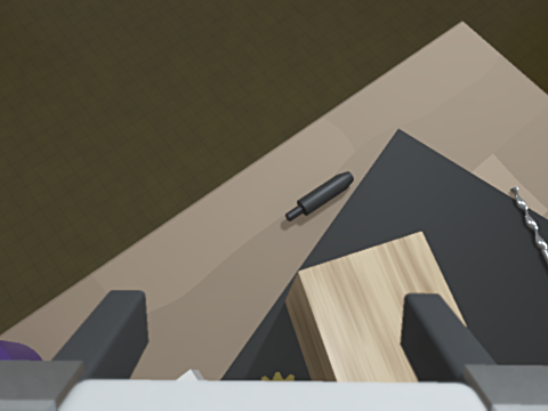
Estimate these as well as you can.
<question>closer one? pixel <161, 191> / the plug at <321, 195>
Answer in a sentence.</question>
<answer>Comparing pixel <161, 191> and the plug at <321, 195>, the smaller distance from the camera belongs to the plug at <321, 195>.</answer>
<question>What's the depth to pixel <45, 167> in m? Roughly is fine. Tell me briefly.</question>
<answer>The camera sees pixel <45, 167> at a depth of 1.2 meters.</answer>
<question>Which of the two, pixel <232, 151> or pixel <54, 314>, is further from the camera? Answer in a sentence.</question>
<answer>In this photo, of pixel <232, 151> and pixel <54, 314>, the more distant one is pixel <232, 151>.</answer>
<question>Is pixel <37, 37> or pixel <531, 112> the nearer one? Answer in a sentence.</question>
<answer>Of pixel <37, 37> and pixel <531, 112>, the camera is closer to pixel <531, 112>.</answer>
